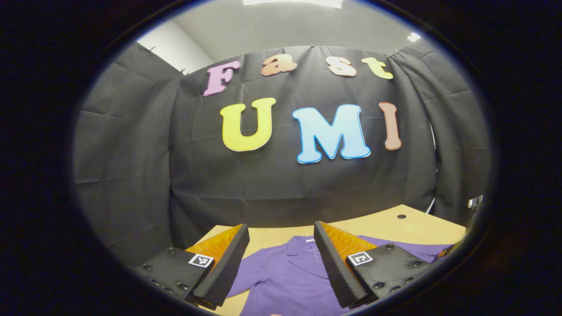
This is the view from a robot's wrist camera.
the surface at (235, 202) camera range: 72.0 centimetres
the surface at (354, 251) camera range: 7.4 centimetres
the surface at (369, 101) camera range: 62.4 centimetres
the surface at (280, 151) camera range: 70.6 centimetres
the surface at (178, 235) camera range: 76.6 centimetres
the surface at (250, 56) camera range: 84.5 centimetres
